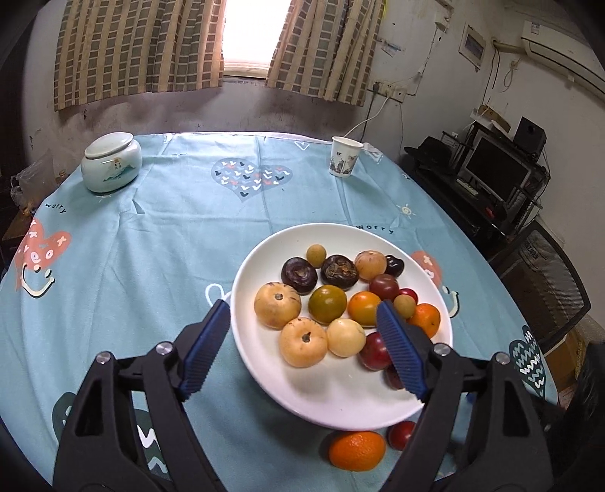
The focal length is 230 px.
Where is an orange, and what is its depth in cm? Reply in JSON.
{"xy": [425, 320], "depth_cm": 21.9}
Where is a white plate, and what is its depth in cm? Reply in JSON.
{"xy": [264, 363], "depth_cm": 18.3}
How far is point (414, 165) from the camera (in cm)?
121.0
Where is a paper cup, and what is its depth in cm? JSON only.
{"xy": [344, 157], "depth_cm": 48.4}
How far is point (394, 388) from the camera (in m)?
0.187
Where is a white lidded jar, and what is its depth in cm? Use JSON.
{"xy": [112, 162], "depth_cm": 28.4}
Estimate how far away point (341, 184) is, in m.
0.484
